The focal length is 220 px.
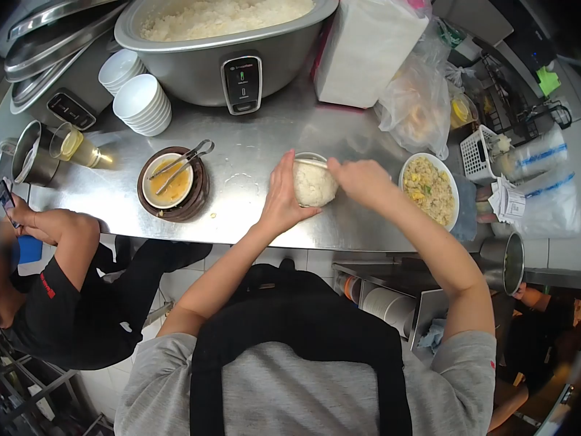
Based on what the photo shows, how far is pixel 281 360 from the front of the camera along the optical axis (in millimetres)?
171

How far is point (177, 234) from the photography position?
42.1 cm

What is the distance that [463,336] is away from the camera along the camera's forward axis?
6.83 inches

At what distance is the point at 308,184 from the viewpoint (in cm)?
39.1

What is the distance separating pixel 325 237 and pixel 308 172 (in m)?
0.29

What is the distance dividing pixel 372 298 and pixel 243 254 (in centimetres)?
62.7

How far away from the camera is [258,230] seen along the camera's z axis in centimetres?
37.4

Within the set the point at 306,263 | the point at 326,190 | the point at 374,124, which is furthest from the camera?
the point at 306,263

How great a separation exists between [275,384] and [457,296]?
26.9 centimetres

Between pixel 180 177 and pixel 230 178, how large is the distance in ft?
0.34

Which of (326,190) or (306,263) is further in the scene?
(306,263)

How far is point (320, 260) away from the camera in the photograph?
4.147 ft

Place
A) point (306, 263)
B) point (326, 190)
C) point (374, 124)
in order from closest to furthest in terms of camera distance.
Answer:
point (326, 190)
point (374, 124)
point (306, 263)

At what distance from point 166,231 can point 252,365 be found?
357 mm

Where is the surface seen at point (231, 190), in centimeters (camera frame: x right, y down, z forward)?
(-12.2, -5.6, 44.7)

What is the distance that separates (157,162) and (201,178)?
110 millimetres

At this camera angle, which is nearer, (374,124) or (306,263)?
(374,124)

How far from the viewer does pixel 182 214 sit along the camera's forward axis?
0.38 meters

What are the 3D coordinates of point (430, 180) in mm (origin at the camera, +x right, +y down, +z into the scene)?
(328, -91, 445)

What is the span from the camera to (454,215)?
0.46 m

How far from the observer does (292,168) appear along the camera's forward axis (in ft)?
1.26

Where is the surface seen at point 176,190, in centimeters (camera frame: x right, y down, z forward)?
(-21.8, -5.4, 38.9)

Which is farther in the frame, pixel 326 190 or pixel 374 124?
pixel 374 124
